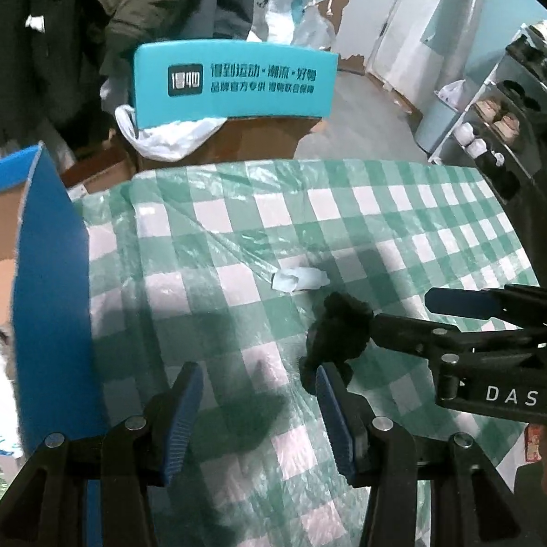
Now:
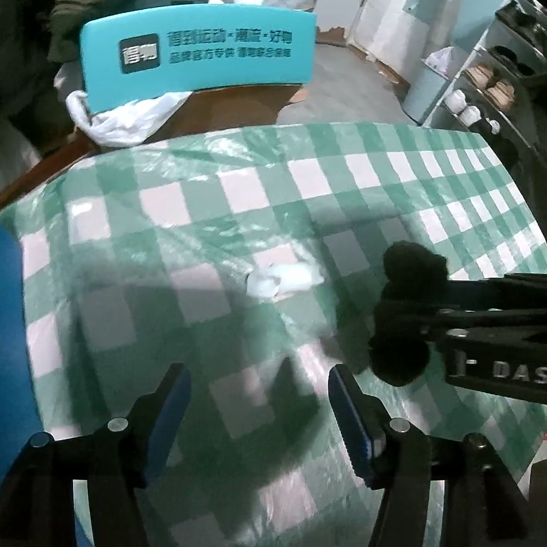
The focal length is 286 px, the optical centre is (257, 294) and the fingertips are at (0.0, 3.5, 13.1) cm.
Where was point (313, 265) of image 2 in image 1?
[323, 271]
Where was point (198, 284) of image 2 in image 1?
[236, 277]
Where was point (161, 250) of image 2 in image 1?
[209, 249]
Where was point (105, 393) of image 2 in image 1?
[161, 351]
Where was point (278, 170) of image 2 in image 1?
[300, 196]
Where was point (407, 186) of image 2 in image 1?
[403, 214]
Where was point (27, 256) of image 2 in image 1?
[92, 242]
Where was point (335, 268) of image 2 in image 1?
[339, 275]
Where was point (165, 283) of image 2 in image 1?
[212, 273]
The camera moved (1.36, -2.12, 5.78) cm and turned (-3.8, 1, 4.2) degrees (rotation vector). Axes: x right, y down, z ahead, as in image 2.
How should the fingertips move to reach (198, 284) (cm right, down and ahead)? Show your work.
Same point in image 1: (236, 277)
Lens distortion: small
With the camera's turn undone = (236, 277) rotated by (3.8, -1, -4.2) degrees = (229, 260)
Parallax in x = 229 - 198 = 31 px
Pixels from centre = 229 - 257 = -28 px
Depth = (focal length * move right - pixels from centre * move ahead) / parallax = (286 * 1.36 - (-28) * 5.78) / 31 = (388.96 - (-161.84)) / 31 = 550.8 / 31 = 17.8 cm
Right of the camera = (x - centre x) * depth / focal length = (198 - 257) * 17.8 / 286 = -3.7 cm
Down from the camera = (y - centre y) * depth / focal length = (284 - 294) * 17.8 / 286 = -0.6 cm
From the fingertips = (right, down, depth) - fingertips = (-3.7, -0.6, 17.8) - (0.0, 3.5, 13.1) = (-3.7, -4.1, 4.7) cm
Would the fingertips close on that exact spot? no
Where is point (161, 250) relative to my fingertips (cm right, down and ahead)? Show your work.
Same point in image 1: (209, 249)
Lens distortion: too large to triangulate
Depth by eye: about 16.9 cm
Right of the camera: about -6.0 cm
Down from the camera: about -2.8 cm
From the fingertips = (right, down, depth) - fingertips = (-6.0, -2.8, 16.9) - (0.0, 3.5, 13.1) = (-6.0, -6.3, 3.8) cm
Would the fingertips close on that exact spot? no
